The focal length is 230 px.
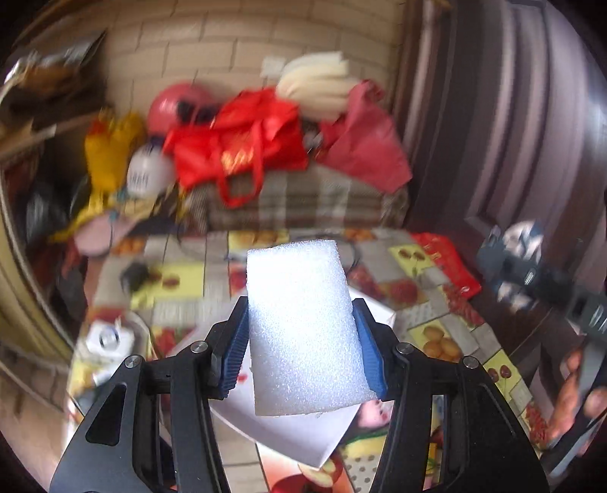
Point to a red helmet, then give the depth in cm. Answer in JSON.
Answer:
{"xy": [178, 106], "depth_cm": 52.2}

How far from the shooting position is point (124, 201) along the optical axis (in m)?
0.608

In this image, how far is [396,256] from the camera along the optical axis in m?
0.599

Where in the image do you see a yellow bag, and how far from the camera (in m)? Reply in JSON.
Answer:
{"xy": [110, 152], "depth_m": 0.499}

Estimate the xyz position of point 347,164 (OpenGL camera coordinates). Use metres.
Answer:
(0.146, 0.255, -0.674)

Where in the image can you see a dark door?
(512,114)

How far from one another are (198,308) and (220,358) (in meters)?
0.368

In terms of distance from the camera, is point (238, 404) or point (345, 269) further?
point (345, 269)

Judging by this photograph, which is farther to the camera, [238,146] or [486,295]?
[486,295]

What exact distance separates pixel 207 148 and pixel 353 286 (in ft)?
1.650

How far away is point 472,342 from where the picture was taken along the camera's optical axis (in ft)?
1.241

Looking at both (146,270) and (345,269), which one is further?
(345,269)

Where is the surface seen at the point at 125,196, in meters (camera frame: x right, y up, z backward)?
(-0.590, 0.173, -0.613)

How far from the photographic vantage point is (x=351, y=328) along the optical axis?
11.1 cm

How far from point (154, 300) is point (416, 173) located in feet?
2.918

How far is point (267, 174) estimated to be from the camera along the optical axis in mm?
645

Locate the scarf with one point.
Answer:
(520, 243)

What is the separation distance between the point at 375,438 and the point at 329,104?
79.9 cm

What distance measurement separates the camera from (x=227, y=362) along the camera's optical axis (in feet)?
0.234

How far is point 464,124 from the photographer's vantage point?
609 mm

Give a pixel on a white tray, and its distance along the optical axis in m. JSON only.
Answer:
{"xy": [304, 432], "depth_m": 0.242}

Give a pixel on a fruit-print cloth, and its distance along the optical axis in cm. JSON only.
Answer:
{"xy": [436, 338], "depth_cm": 39.5}

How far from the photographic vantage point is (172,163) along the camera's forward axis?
0.632 m
